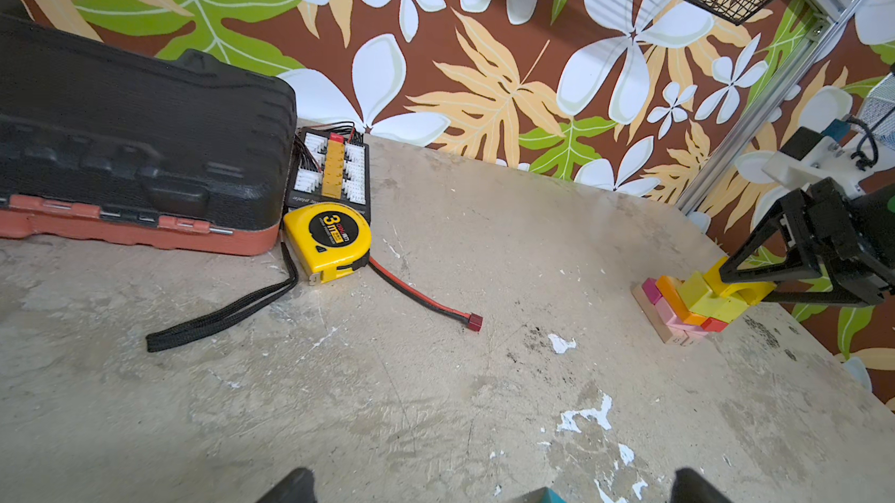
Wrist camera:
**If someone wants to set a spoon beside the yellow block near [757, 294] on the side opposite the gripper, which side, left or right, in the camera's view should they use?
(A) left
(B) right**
(B)

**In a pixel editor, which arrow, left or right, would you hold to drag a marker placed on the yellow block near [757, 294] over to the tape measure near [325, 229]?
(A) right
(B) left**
(B)

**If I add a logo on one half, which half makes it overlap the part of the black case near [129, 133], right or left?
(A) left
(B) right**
(A)

